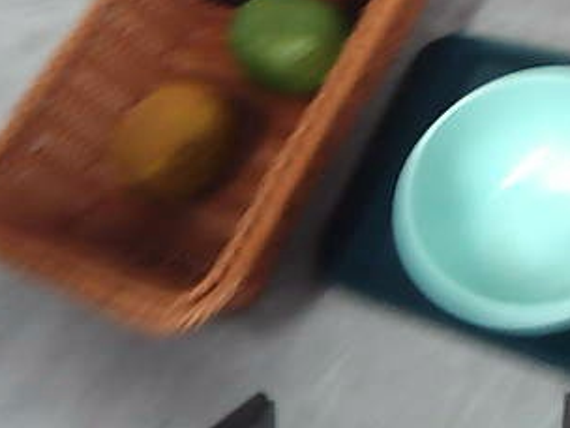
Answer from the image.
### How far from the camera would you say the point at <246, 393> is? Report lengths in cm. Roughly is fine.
44

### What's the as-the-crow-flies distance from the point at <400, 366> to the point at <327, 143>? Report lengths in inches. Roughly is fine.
5

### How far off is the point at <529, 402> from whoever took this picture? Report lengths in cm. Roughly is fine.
37

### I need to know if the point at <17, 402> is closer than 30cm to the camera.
no

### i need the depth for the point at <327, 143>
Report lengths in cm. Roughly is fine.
46

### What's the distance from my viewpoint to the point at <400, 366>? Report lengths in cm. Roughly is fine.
41

